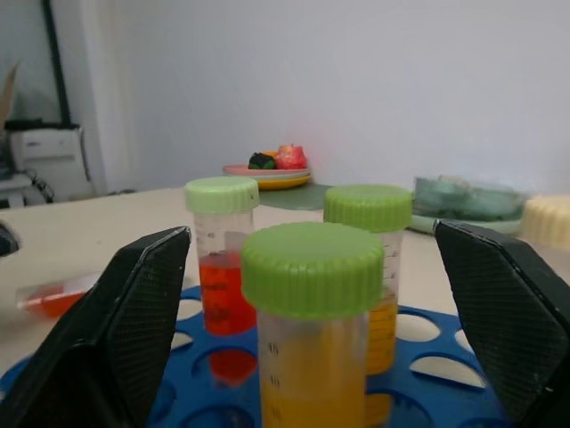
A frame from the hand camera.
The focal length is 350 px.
- Along the camera's optical axis, how much farther is pixel (x=280, y=186) than pixel (x=507, y=281)? No need to be exact.
- around 665 millimeters
- Give me the direct distance from pixel (x=108, y=274) to pixel (x=393, y=226). No need to be exact.
- around 94 millimeters
- What's the camera's distance to pixel (x=159, y=296)? No need to be exact.
- around 75 millimeters
